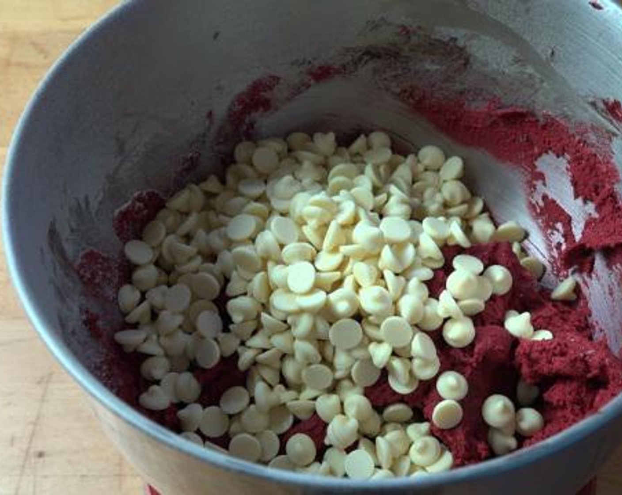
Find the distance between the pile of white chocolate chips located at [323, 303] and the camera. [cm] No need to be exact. 46 cm
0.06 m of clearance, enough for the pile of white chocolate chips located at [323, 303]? no
